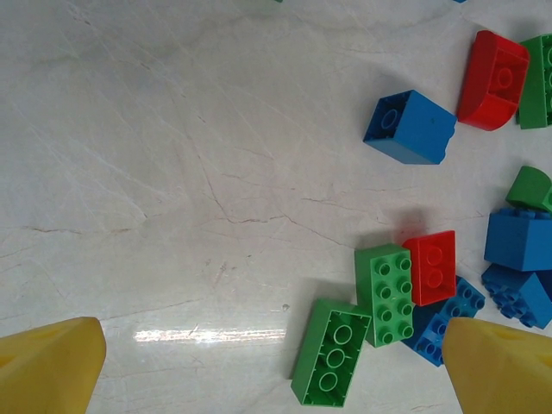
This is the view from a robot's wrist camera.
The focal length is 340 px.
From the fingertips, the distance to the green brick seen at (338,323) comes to 5.2 inches.
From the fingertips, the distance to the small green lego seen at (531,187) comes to 10.4 inches.
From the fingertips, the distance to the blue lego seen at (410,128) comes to 6.2 inches.
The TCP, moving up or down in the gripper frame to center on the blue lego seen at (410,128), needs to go 1.1 inches up.
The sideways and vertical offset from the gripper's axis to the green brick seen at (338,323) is 1.6 inches to the right and 3.4 inches down.
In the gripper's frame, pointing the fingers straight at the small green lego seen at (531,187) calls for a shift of 7.9 inches to the right and 1.0 inches down.
